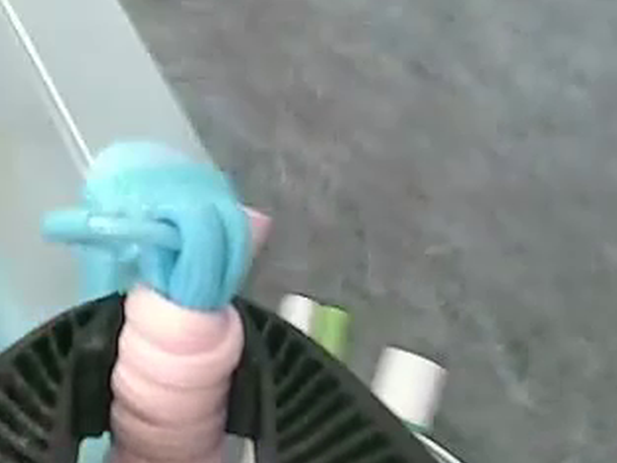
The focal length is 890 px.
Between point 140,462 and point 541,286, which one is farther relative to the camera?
point 541,286

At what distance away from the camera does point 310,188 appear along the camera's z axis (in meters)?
0.328

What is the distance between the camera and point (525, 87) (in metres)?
0.357

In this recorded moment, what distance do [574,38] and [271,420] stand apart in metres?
0.301

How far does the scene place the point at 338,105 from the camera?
1.105 feet

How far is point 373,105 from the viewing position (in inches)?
13.41

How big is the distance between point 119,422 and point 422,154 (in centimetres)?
24.2

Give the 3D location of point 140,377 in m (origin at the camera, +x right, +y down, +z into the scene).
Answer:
(-0.021, 0.019, 0.113)

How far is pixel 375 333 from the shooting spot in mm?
324

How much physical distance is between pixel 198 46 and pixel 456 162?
0.354 ft

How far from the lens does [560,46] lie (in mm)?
365

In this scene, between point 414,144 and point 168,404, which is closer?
point 168,404

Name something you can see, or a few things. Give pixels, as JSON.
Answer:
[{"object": "blue cord", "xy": [156, 219]}]

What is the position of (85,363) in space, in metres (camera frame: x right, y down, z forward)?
(-0.029, 0.017, 0.113)

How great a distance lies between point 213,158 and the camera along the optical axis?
1.051 ft

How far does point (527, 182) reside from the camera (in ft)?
1.149

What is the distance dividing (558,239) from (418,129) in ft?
0.221
